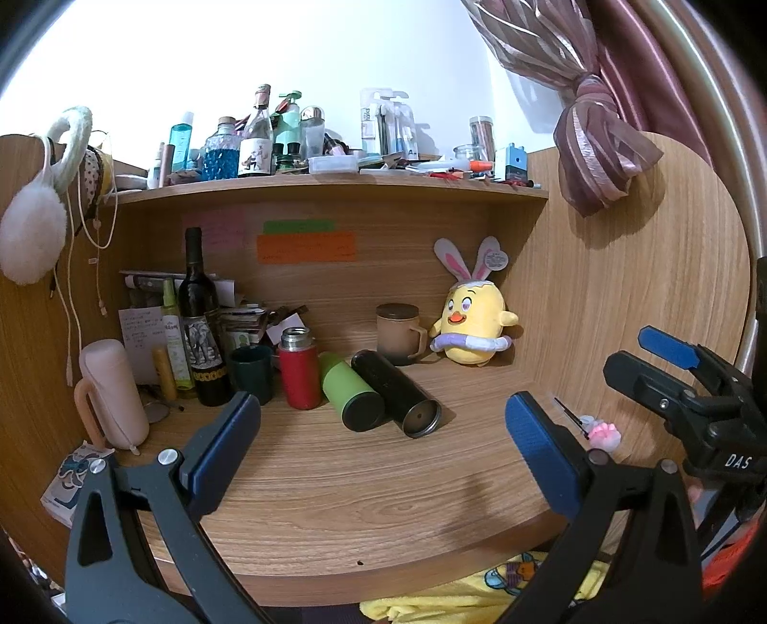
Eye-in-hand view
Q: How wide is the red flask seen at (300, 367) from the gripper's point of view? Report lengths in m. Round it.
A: Best guess: 0.06 meters.
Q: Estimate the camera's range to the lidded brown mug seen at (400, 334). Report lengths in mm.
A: Around 586 millimeters.
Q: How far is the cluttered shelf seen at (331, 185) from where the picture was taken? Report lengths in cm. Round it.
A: About 38 centimeters from the camera.
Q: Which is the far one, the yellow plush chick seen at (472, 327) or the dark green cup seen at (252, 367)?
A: The yellow plush chick, it's more distant.
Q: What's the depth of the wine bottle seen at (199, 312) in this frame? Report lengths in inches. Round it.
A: It's 15 inches away.
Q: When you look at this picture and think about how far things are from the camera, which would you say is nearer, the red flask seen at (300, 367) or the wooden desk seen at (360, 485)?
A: The nearer one is the wooden desk.
